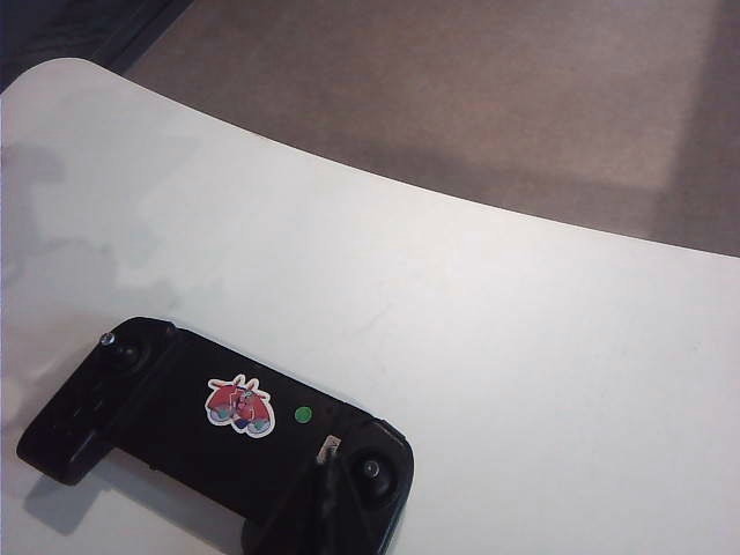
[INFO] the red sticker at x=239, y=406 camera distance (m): 0.307
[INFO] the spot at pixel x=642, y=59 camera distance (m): 1.249
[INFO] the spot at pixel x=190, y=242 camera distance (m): 0.393
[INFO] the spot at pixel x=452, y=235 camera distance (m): 0.383
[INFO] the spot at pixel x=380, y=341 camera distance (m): 0.350
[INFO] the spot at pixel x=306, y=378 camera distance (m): 0.343
